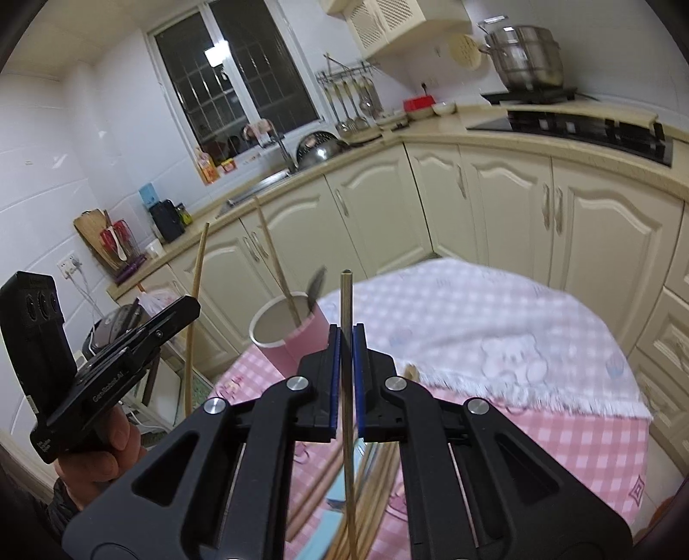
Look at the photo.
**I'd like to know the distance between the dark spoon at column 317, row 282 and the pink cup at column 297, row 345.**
2.6 inches.

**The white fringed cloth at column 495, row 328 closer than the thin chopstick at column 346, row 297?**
No.

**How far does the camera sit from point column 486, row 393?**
8.5 inches.

